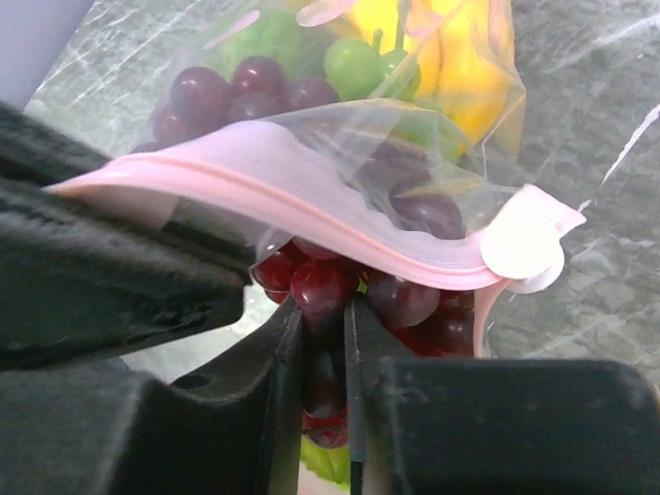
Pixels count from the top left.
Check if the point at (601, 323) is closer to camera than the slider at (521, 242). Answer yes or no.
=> no
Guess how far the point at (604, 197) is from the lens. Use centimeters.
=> I'd say 27.4 centimeters.
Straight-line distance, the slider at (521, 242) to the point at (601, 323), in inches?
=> Roughly 8.1 inches.
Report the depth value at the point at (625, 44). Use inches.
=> Maybe 11.1 inches.
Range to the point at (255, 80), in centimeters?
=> 14.4 centimeters.
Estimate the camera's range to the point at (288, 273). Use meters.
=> Estimated at 0.141 meters.
